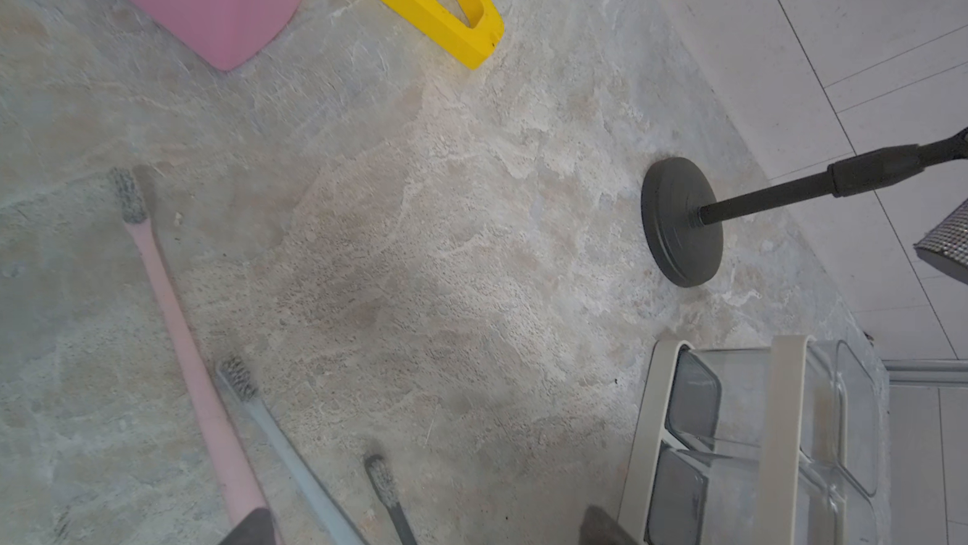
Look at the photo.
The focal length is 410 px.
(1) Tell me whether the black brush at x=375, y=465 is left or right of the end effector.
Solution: Left.
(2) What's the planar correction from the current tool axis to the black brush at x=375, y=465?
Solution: Left: 2.7 cm and down: 7.8 cm.
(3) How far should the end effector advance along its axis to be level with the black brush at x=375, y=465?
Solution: Approximately 8.2 cm.
